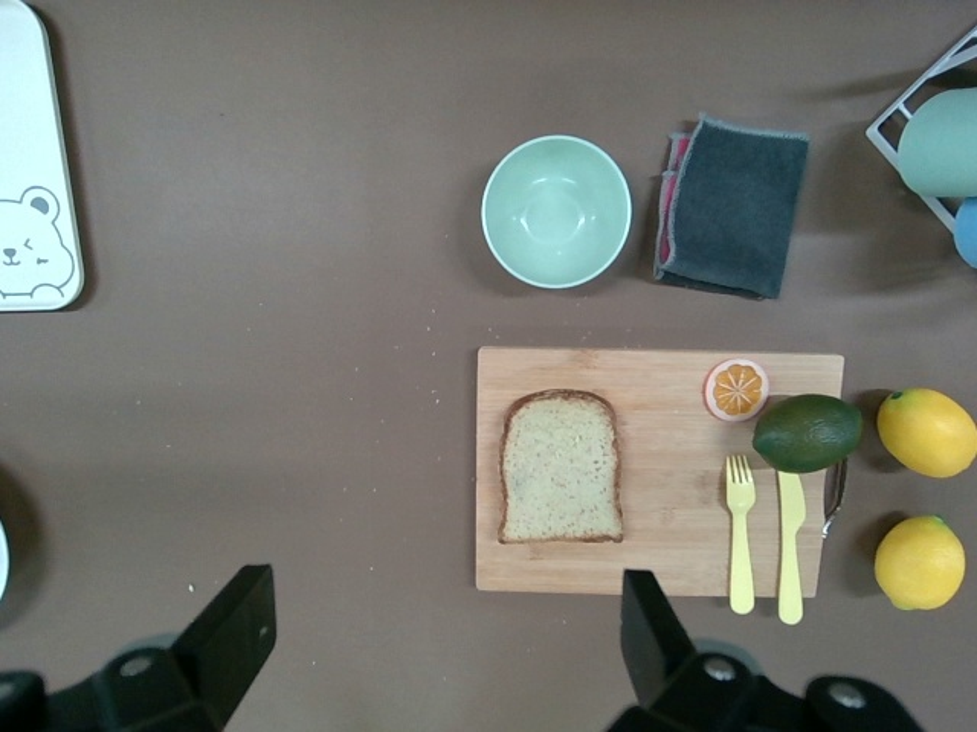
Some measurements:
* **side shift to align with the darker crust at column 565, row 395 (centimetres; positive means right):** +7.9
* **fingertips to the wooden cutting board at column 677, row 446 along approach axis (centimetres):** 37.3
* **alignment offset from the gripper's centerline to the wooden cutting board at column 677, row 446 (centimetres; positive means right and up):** (+18.4, -5.5)
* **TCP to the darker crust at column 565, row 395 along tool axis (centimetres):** 35.9
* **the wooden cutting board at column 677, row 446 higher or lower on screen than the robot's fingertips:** higher
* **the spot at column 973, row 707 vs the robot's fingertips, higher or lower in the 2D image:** lower
